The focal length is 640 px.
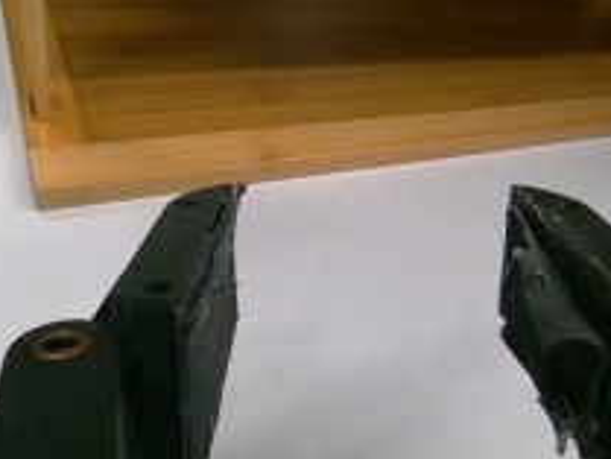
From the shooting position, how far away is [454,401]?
0.187 metres

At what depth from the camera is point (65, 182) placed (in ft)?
0.683

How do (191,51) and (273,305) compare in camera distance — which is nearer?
(273,305)

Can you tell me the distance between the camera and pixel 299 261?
0.702ft

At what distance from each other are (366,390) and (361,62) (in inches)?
6.92

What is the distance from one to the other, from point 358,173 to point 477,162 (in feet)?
0.194

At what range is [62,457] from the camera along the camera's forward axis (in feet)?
0.184

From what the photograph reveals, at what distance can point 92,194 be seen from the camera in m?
0.213

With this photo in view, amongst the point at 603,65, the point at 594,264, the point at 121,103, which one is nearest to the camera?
the point at 594,264

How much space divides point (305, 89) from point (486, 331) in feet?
0.437

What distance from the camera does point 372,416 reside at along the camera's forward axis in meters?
0.178

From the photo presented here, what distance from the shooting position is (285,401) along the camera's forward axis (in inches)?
6.97

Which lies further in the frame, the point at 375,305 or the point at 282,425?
the point at 375,305

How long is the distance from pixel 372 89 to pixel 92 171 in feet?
0.445

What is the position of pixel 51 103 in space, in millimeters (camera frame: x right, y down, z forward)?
(-90, -45, 225)

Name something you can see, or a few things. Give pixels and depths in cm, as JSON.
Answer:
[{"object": "bottom shelf", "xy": [387, 45], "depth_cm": 32.3}]

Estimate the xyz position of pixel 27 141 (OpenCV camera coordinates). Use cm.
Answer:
(-9.5, -3.0, 21.8)

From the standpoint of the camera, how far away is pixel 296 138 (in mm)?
247
